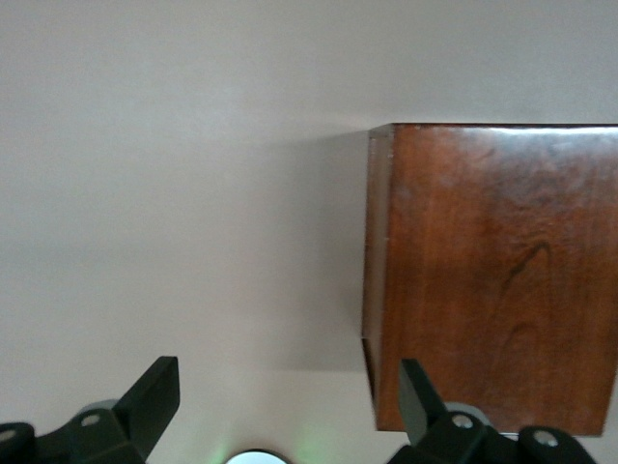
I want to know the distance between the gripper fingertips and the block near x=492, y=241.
11.5 in
